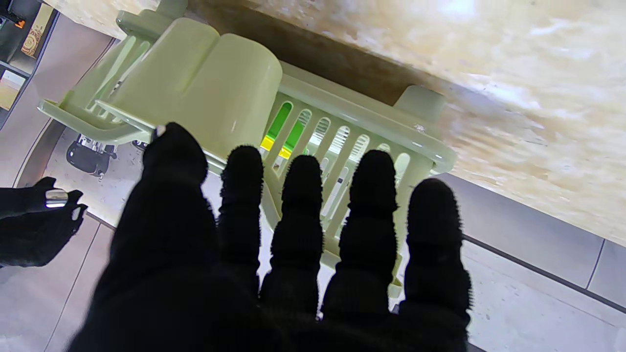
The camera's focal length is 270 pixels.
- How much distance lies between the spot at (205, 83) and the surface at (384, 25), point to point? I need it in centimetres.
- ~14.6 centimetres
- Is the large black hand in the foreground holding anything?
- Nothing that can be seen
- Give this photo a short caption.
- Black robotic-looking hand near a pale green rack
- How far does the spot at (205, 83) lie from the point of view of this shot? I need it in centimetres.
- ~20.7 centimetres
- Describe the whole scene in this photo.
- A large black-fingered hand reaches in from the bottom of the photo, in front of a pale green plastic rack with slots and a container at one end. A green and yellow item shows through the slots, and a marbled beige surface runs along the top. Another black hand or gripper is at the left edge, over a grey tiled surface.
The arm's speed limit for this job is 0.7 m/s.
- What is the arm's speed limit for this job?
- The arm's speed limit is 0.7 m/s.
